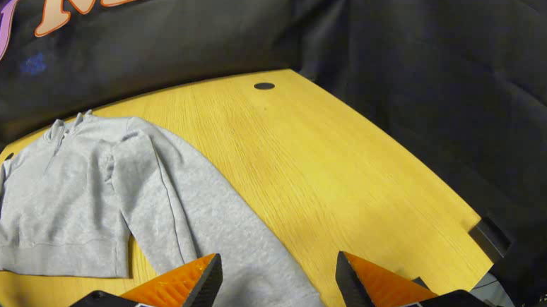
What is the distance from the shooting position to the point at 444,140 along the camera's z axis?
0.556 m

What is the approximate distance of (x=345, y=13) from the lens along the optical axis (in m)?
0.624

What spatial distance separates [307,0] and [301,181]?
0.651 meters

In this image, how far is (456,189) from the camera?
22.12 inches

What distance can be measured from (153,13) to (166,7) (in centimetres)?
4.0

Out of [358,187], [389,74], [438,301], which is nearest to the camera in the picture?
[438,301]

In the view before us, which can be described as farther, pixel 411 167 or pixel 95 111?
pixel 95 111

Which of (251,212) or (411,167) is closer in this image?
(251,212)

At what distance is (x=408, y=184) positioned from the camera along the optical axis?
0.303 m

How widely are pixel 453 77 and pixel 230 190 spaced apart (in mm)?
653

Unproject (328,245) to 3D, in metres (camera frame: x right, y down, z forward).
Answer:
(0.061, 0.118, 0.230)

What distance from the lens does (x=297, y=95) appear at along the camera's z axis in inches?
21.60

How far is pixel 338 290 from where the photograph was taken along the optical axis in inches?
7.26

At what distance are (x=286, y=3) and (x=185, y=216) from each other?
2.272 ft

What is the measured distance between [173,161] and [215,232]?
14.6 centimetres

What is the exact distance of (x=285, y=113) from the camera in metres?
0.474

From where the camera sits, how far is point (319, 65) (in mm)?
734

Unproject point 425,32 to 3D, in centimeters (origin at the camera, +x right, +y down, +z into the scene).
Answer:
(43.3, -40.7, 45.8)

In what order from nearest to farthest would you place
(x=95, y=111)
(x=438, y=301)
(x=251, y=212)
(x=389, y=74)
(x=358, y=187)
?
(x=438, y=301), (x=251, y=212), (x=358, y=187), (x=95, y=111), (x=389, y=74)

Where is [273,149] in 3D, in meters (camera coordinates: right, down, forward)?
(0.001, -0.007, 0.372)

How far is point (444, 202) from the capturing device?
10.56 inches

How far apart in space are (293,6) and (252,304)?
79.1cm

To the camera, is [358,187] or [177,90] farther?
[177,90]
